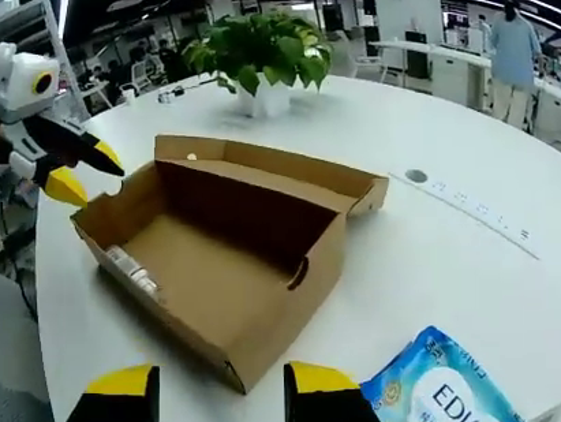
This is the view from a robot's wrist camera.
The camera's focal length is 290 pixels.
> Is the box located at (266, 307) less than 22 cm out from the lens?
Yes.
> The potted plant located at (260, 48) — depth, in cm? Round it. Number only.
59
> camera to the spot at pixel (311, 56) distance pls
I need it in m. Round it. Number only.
0.63
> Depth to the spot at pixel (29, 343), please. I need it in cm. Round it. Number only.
24
